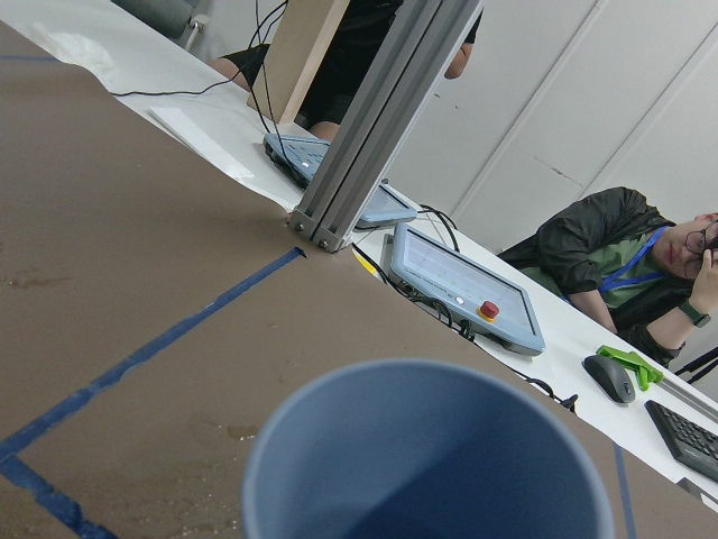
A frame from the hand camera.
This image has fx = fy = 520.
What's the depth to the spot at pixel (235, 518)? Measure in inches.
11.1in.
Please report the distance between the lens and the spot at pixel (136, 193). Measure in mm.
491mm.
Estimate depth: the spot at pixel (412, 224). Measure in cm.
107.6cm.
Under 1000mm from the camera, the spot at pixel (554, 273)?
No.
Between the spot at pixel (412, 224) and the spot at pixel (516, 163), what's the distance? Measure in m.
1.439m.
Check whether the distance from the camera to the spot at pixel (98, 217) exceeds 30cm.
Yes.
